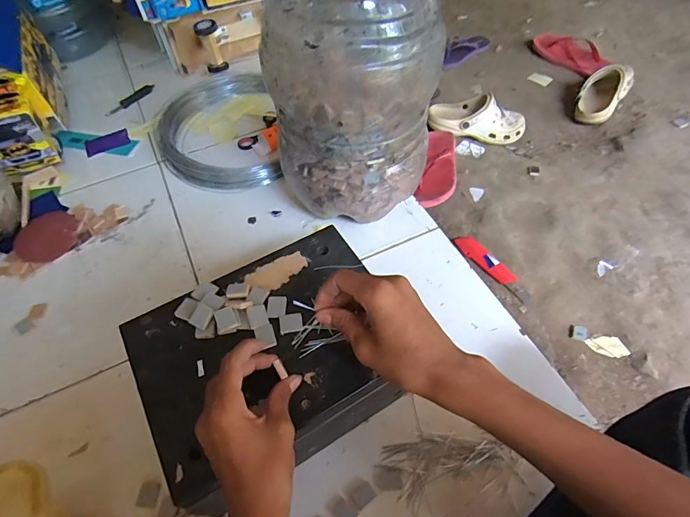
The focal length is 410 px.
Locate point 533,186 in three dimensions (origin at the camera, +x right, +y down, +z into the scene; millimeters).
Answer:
(400, -153, 862)

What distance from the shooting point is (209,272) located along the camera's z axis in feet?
2.145

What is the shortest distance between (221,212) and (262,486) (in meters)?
0.504

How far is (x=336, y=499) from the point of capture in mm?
465

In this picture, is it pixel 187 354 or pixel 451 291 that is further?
pixel 451 291

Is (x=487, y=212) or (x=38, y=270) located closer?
(x=38, y=270)

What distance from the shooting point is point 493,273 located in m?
0.749

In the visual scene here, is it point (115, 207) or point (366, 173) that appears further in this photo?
point (115, 207)

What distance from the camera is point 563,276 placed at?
0.730 meters

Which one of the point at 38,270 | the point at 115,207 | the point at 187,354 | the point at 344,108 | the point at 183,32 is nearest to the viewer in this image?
the point at 187,354

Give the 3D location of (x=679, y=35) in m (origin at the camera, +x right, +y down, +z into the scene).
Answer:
(1.003, -0.670, 1.219)

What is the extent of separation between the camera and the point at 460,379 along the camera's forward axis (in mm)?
304

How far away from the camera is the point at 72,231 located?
27.11 inches

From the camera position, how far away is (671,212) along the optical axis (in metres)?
0.813

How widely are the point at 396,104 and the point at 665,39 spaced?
4.034 ft

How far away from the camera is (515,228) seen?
79.3 centimetres

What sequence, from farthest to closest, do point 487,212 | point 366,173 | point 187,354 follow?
point 487,212 > point 366,173 > point 187,354

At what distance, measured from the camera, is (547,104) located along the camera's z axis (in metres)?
1.110

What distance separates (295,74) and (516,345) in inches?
17.94

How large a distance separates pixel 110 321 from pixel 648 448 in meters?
0.666

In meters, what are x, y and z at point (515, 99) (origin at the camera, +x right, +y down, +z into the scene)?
(0.479, -0.446, 1.142)

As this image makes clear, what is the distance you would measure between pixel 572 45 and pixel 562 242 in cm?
76.7

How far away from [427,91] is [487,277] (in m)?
0.376
